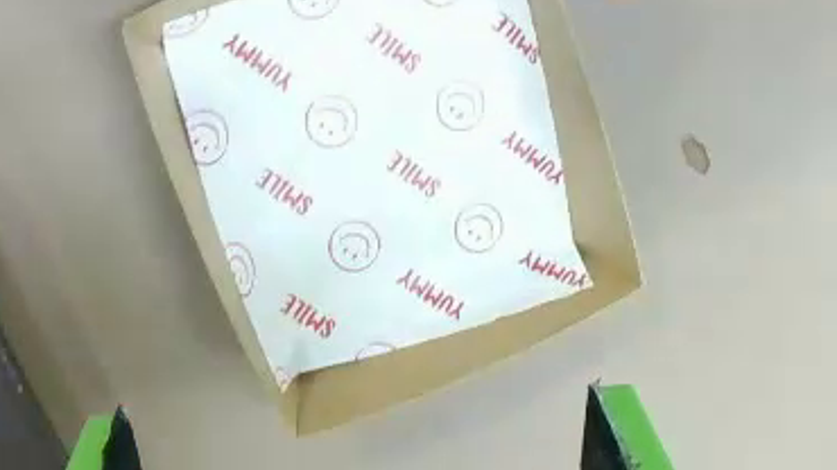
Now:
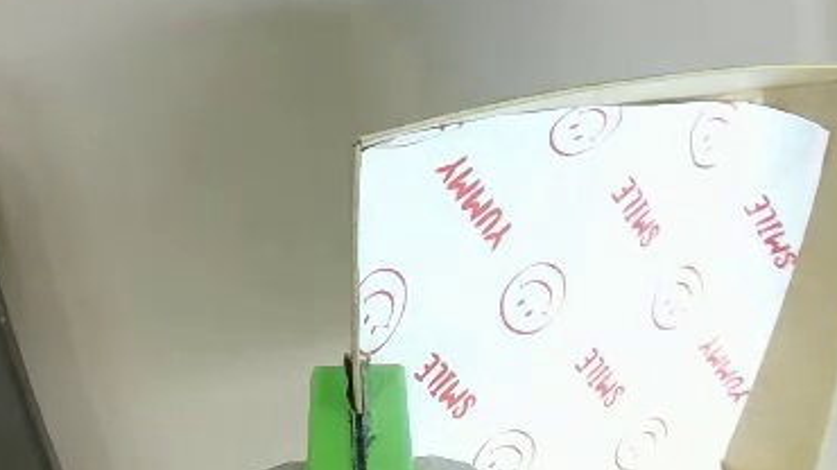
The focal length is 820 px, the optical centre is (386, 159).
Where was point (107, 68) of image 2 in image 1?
[99, 34]
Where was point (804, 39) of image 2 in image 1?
out of view
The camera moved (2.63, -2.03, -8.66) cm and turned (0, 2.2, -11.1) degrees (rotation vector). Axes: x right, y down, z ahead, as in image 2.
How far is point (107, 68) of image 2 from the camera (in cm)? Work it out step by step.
Match in image 1: (99, 34)
Lens distortion: too large to triangulate
Depth ≈ 33.9 cm
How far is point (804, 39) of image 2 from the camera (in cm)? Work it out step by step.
Match in image 1: out of view, so can't triangulate
Depth ≈ 40.4 cm
